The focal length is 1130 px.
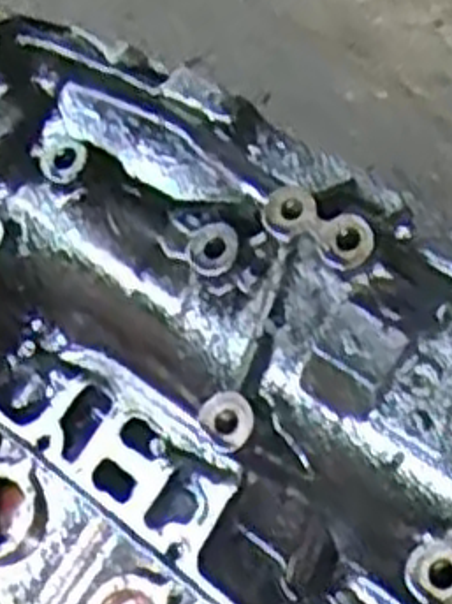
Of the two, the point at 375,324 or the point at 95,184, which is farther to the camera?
the point at 95,184

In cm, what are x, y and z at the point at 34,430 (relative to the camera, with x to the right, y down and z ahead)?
(-9.5, 6.3, 56.4)

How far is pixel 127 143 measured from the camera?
21.28 inches

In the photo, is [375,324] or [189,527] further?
[189,527]

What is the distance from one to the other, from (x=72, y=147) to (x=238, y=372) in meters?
0.138

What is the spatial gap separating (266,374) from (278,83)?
755mm

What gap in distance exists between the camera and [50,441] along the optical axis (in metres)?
0.556

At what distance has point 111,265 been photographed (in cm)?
50.1

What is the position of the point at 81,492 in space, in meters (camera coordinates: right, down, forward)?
(-0.069, 0.091, 0.549)

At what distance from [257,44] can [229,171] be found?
690 millimetres

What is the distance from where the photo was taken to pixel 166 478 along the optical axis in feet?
1.719

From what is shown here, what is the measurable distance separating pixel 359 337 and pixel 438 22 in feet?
2.840

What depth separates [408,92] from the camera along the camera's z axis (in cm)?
114.5

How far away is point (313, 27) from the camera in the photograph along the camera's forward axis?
3.927ft

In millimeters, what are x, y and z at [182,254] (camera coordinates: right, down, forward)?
(-19, -21, 486)

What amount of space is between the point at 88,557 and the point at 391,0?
2.725 ft

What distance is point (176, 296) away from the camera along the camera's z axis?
1.562 feet

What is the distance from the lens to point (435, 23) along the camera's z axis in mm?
1206

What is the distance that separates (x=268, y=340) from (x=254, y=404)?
26 mm

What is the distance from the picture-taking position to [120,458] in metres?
0.538

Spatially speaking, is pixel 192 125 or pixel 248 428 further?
pixel 192 125
